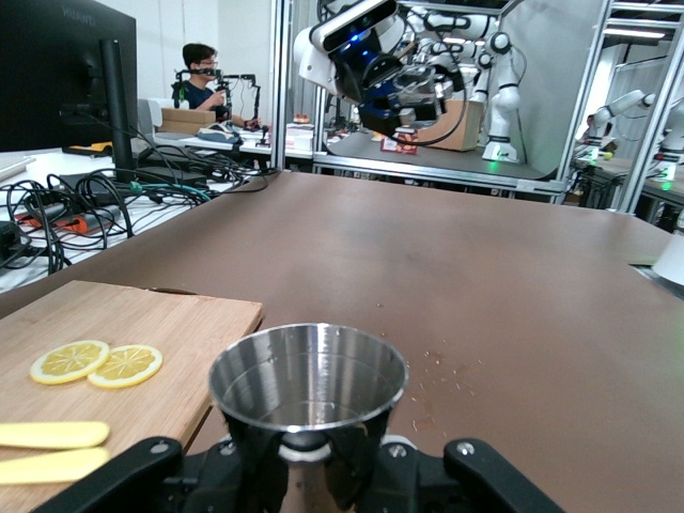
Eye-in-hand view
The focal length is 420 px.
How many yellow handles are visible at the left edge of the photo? There are two yellow handles visible at the left edge.
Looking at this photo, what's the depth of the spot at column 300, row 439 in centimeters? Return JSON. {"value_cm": 8.9}
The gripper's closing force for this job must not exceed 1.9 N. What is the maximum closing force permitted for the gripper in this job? The maximum permitted closing force is 1.9 N.
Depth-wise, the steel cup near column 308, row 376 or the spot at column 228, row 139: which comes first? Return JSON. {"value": "steel cup near column 308, row 376"}
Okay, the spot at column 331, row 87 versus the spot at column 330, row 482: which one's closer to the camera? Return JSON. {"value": "spot at column 330, row 482"}
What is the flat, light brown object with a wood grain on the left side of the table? It is a wooden cutting board.
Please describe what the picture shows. The picture shows a gripper holding a metal cup over a brown table beside a board with lemon slices, with cables, a monitor, robot arms and a seated person in the background.
